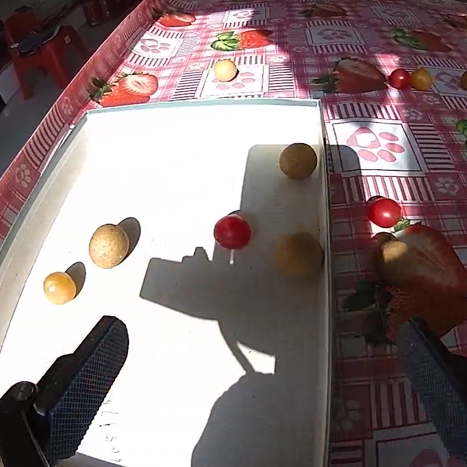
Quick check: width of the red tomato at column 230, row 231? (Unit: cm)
Best guess: 2.1 cm.
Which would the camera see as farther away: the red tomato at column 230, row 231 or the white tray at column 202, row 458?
The red tomato is deeper.
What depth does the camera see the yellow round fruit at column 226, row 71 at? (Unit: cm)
Somewhere near 33.7 cm.
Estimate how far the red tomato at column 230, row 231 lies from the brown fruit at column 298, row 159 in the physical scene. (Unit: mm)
Straight line: 73 mm.
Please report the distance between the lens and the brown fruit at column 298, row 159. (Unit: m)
Close to 0.230 m.
